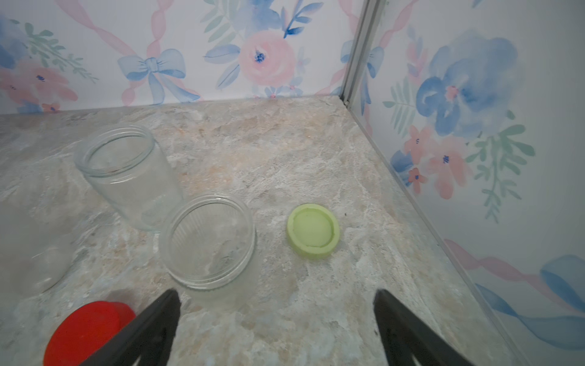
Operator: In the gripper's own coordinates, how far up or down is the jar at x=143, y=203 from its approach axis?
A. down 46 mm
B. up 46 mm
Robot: A
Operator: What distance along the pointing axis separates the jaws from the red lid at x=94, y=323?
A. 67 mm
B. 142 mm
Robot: A
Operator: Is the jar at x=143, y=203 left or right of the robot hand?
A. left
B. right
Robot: A
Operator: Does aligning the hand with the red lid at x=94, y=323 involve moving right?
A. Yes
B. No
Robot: B
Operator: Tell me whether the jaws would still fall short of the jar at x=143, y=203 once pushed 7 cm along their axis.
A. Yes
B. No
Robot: A
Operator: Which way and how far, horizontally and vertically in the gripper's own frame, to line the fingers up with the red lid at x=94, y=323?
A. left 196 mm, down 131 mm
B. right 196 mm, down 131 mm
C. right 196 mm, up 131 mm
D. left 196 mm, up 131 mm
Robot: A
